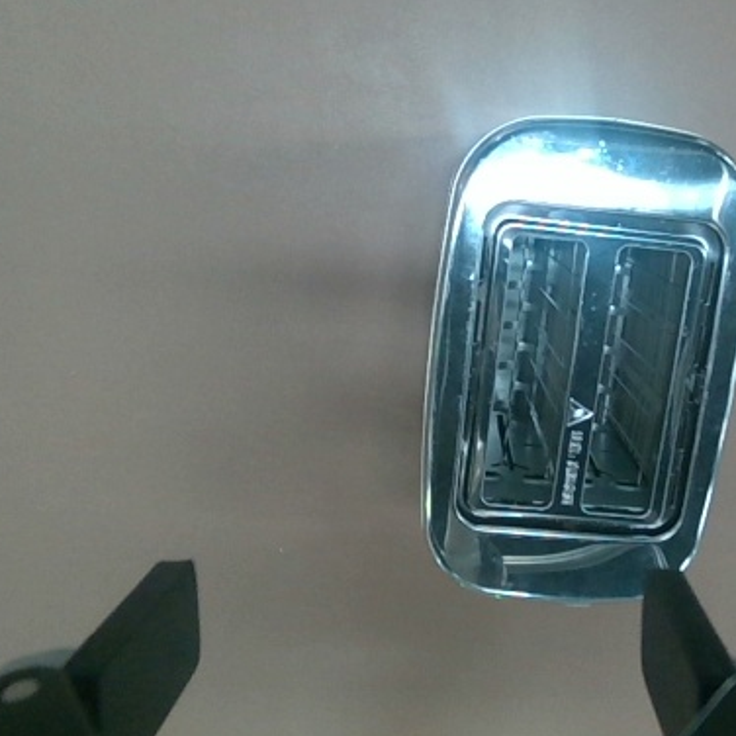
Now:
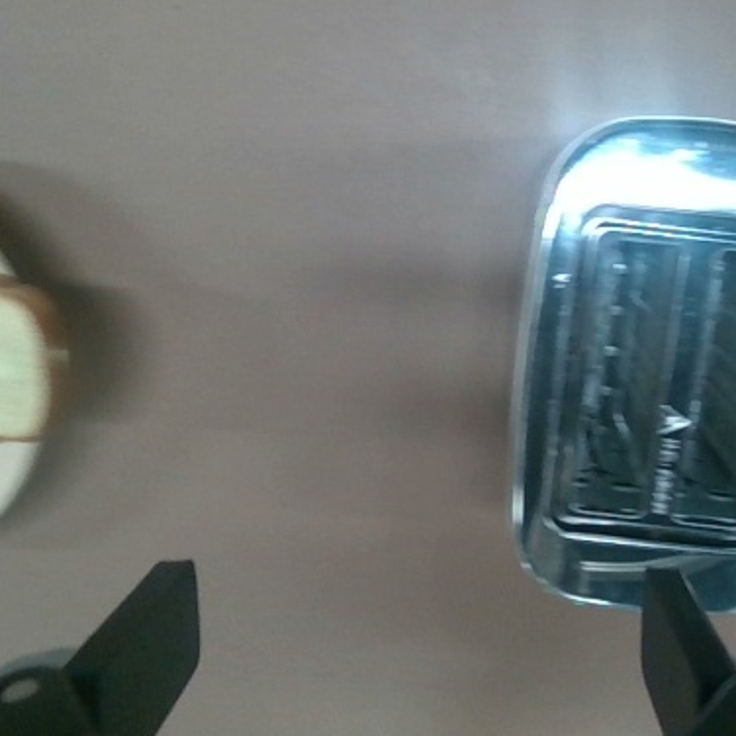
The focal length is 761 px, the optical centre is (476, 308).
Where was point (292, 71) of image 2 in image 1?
[198, 64]
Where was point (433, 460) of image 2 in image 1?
[348, 460]
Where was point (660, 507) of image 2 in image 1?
[568, 498]
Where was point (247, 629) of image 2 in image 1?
hidden
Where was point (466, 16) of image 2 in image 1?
[377, 13]
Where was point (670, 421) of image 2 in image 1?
[577, 414]
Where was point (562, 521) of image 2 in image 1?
[474, 515]
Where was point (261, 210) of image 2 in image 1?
[166, 207]
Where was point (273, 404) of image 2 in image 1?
[181, 406]
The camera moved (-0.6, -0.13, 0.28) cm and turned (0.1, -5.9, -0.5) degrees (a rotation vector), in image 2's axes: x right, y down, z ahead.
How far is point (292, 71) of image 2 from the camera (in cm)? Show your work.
In image 1: (198, 64)
Lens distortion: small
Without the rotation = (198, 64) rotated by (-0.1, 5.9, 0.5) degrees = (286, 71)
Disparity in x = 286 - 292 = -6 px, too small to triangulate
Depth by eye ≈ 53.2 cm
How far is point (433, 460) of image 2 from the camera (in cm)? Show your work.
In image 1: (348, 460)
Lens distortion: small
Without the rotation = (348, 460) rotated by (-0.1, 5.9, 0.5) degrees = (426, 459)
Disparity in x = 426 - 433 = -7 px, too small to triangulate
Depth by eye ≈ 57.7 cm
